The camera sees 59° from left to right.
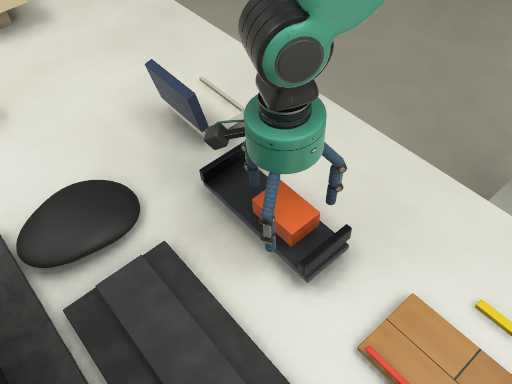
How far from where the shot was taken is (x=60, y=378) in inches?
23.75

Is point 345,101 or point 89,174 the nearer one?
point 89,174

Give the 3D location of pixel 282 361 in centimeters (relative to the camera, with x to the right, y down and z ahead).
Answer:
(3.6, 23.1, 61.8)

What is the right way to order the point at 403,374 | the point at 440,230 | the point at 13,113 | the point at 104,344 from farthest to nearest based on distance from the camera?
the point at 13,113 > the point at 440,230 > the point at 104,344 > the point at 403,374

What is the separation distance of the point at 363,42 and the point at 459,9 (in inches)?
25.26

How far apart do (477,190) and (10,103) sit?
158.6 cm

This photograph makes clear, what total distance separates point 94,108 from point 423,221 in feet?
2.305

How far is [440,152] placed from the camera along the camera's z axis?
1.870 m

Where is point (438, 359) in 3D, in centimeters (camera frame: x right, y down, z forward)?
(23.9, 22.0, 59.4)

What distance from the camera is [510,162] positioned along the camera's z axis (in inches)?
71.56

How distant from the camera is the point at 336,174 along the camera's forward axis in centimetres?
64.2

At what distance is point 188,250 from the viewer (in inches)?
29.02

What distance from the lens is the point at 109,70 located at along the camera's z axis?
1060mm

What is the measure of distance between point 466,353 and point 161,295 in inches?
16.59

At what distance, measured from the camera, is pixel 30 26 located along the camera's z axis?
120.2 centimetres

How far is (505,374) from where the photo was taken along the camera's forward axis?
579 millimetres

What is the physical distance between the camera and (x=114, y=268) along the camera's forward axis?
723 millimetres

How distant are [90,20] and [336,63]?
138.7 cm

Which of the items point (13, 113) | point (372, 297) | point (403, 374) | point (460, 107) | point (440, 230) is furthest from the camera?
point (460, 107)

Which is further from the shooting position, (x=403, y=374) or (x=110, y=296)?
(x=110, y=296)

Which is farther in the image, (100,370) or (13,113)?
(13,113)

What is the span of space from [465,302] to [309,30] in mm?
465

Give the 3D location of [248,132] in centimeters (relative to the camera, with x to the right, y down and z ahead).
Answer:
(-0.9, -7.1, 54.0)
